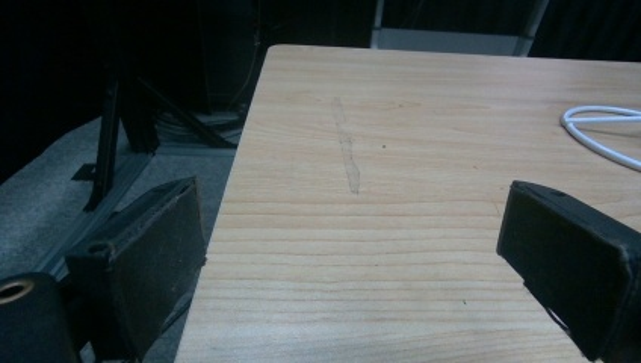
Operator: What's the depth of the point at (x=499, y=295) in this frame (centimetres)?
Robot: 15.0
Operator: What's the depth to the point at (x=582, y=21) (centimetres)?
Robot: 156.3
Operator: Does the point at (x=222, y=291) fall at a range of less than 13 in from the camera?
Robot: Yes.
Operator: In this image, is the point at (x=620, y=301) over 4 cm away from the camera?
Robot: Yes.
